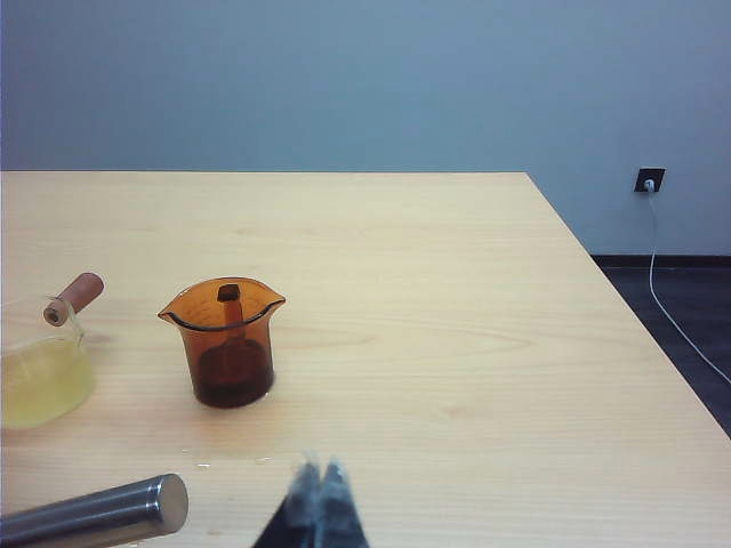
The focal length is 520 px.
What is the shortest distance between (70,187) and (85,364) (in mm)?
414

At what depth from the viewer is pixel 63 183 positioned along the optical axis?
0.670 metres

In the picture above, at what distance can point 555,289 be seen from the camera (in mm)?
446

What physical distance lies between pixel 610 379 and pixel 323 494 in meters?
0.304

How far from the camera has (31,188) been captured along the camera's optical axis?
0.648 m

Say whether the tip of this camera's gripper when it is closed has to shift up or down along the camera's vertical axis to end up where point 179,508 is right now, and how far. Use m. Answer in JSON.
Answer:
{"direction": "down", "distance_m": 0.042}

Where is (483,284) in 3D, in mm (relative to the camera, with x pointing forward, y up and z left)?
(451, -11, -97)

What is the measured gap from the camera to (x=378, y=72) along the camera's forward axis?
5.499 feet

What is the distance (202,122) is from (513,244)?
4.820 ft

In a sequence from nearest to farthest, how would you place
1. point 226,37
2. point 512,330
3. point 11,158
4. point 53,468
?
point 53,468 → point 512,330 → point 226,37 → point 11,158

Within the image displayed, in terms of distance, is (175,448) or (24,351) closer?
(175,448)

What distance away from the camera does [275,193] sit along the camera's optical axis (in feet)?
2.101

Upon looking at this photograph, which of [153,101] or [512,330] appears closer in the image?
[512,330]

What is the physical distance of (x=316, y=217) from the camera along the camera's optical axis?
1.892ft

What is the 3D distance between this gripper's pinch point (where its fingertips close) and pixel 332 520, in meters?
0.016

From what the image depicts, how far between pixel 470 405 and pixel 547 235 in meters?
0.275

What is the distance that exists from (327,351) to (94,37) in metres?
1.645

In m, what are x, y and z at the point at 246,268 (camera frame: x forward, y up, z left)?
(0.473, 0.003, 0.115)

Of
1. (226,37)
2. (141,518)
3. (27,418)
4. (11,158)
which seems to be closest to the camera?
(141,518)

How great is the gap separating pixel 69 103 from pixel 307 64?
2.547ft

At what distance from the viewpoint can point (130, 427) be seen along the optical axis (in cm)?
30.6

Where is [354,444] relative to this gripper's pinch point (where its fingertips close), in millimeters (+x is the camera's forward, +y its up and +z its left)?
(199, -61, 1)

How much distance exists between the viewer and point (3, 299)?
427 mm

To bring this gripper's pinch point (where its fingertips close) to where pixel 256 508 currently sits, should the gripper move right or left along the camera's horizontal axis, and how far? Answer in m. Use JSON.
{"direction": "left", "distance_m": 0.049}

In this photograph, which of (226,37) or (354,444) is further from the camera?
(226,37)

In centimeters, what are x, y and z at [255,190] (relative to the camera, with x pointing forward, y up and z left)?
(65.2, 10.3, 14.7)

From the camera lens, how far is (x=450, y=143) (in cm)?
180.8
